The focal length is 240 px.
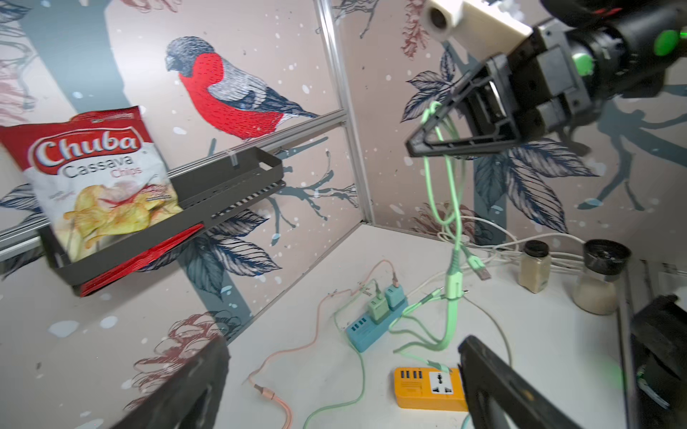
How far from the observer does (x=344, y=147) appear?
0.93 m

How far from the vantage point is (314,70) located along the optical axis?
2.601 ft

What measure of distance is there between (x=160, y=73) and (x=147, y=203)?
0.958 feet

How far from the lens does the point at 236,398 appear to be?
19.85 inches

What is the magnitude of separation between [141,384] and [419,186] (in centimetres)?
89.0

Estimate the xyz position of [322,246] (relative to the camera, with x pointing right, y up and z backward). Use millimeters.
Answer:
(-75, -130, -910)

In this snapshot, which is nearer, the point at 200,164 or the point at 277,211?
the point at 200,164

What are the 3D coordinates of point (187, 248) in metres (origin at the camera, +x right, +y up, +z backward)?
(-0.377, -0.090, -0.588)

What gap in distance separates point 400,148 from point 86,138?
750mm

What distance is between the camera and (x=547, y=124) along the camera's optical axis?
160 millimetres

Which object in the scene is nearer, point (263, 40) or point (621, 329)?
point (621, 329)

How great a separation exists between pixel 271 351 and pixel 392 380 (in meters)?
0.29

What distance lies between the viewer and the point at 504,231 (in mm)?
710

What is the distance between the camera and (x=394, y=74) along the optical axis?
2.339 ft

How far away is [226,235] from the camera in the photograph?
65.5cm

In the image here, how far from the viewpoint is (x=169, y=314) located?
572 millimetres

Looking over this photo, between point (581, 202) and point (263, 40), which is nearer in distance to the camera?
point (581, 202)
